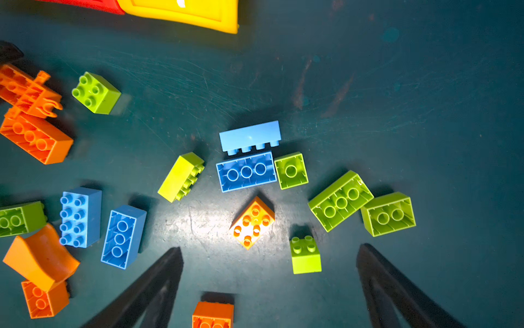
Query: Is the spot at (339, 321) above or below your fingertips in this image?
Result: The spot at (339, 321) appears below the fingertips in the image.
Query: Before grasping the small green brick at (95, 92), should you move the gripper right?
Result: No.
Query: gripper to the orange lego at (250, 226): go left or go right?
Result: Pretty sure it's left.
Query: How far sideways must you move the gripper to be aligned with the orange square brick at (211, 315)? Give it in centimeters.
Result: From here, 6.1 cm to the left.
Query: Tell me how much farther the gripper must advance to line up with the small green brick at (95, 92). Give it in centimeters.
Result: 15.2 cm ahead.
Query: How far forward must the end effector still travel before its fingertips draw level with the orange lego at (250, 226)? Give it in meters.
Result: 0.095 m more.
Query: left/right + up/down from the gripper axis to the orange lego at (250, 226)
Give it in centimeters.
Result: Go 1.3 cm to the left and 8.2 cm down.
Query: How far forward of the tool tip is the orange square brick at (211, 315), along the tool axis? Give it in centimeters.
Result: Approx. 5.7 cm.
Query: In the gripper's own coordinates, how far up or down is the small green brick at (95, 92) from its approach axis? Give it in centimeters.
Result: It's 5.0 cm up in the gripper's frame.
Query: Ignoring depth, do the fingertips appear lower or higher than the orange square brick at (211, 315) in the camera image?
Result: The fingertips are higher in the camera image.
